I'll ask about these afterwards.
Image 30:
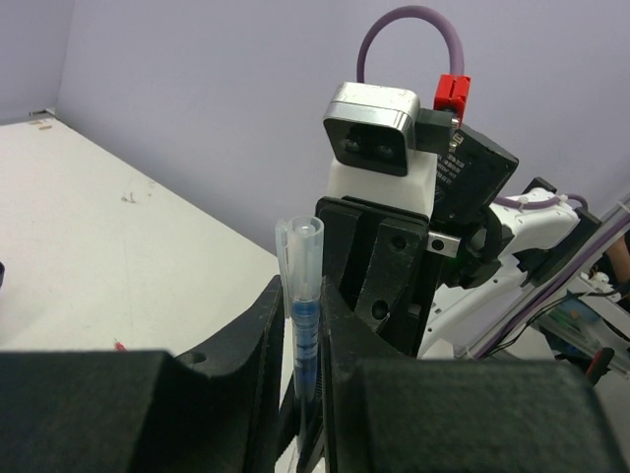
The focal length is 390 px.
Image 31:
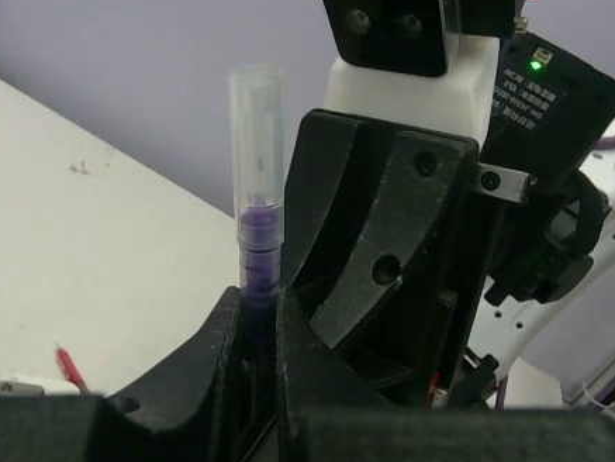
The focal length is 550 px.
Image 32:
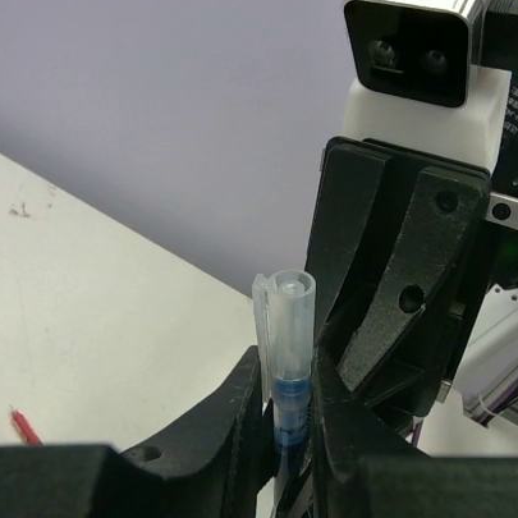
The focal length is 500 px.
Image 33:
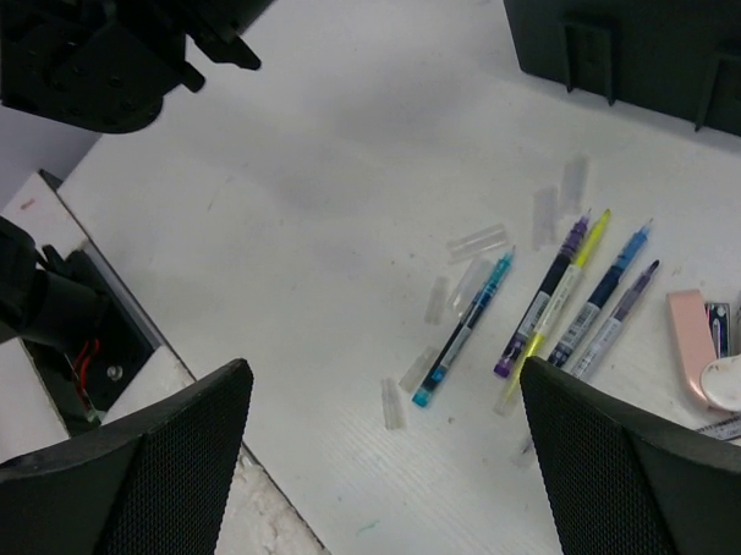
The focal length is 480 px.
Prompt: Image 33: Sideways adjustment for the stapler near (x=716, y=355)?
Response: 6 inches to the right

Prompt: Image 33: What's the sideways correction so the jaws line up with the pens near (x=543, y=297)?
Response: 4 inches to the right

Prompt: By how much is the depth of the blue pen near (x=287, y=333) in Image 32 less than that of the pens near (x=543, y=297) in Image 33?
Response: 7 inches

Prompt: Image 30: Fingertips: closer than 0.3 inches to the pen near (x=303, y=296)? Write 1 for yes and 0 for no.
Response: 0

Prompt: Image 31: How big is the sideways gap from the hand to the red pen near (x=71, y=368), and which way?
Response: 7 inches to the left

